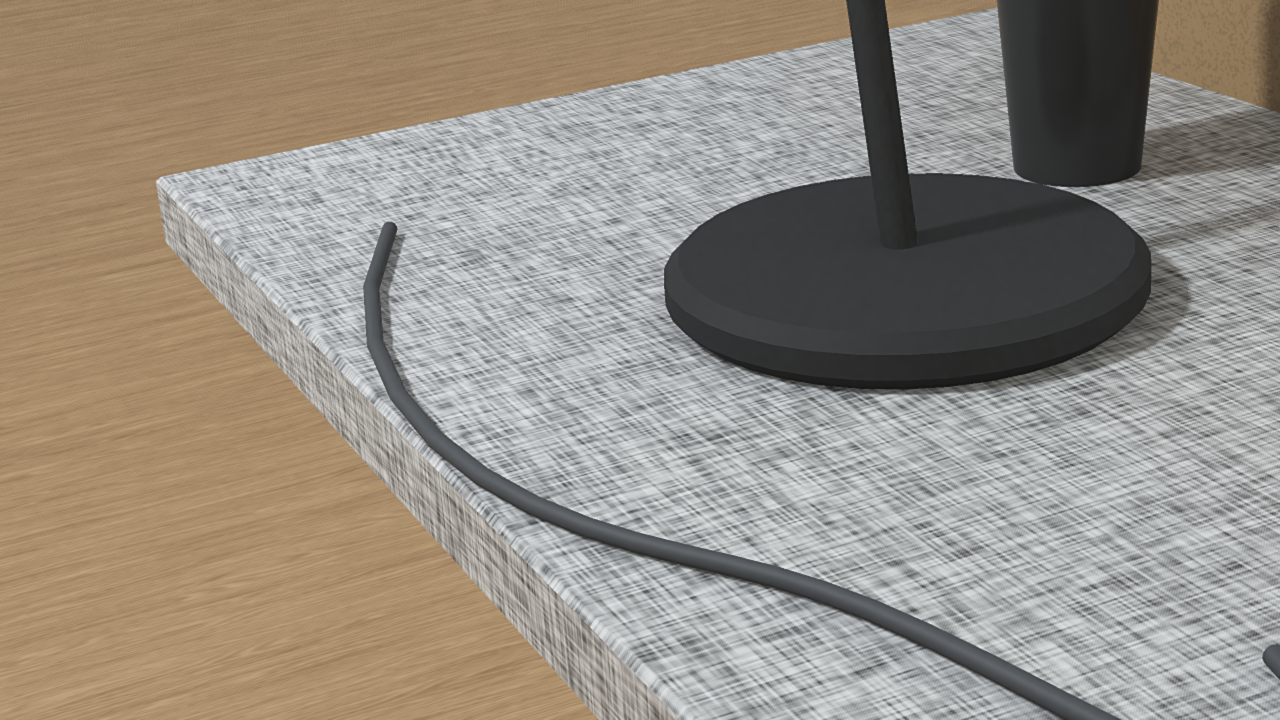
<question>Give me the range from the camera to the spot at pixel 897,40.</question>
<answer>approx. 39.7 inches</answer>
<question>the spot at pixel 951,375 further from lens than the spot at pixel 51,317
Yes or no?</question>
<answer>no</answer>
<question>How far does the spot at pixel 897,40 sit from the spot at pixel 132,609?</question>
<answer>approx. 50.2 inches</answer>
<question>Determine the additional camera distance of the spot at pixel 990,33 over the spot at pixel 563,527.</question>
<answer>approx. 16.5 inches</answer>
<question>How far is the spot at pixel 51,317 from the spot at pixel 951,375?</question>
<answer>approx. 90.6 inches</answer>
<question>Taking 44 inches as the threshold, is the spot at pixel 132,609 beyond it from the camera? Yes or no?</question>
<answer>yes</answer>
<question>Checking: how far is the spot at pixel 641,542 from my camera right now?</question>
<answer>approx. 22.5 inches</answer>
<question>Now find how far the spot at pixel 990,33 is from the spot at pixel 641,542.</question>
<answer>approx. 19.8 inches</answer>
